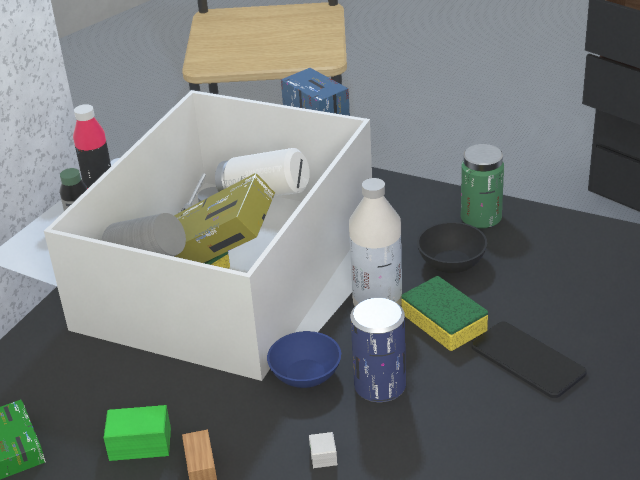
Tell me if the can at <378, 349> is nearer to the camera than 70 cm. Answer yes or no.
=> no
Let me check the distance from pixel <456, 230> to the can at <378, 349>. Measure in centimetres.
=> 36 cm
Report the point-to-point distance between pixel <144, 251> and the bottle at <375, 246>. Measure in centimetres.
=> 30 cm
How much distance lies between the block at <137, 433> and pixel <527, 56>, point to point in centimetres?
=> 290 cm
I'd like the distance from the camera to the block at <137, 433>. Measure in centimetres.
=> 133 cm
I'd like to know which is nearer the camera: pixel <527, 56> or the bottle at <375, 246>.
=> the bottle at <375, 246>
